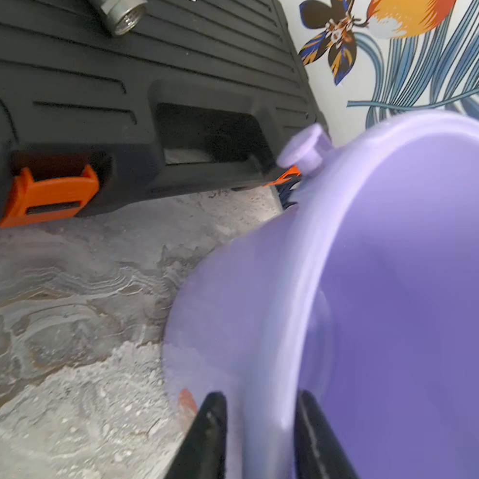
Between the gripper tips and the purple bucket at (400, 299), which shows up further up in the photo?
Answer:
The purple bucket at (400, 299) is further up in the photo.
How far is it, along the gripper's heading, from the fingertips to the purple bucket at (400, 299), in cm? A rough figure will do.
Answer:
10 centimeters from the fingertips.
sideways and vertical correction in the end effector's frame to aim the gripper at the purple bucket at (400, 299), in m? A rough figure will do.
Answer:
Shift 0.08 meters right and 0.04 meters down.
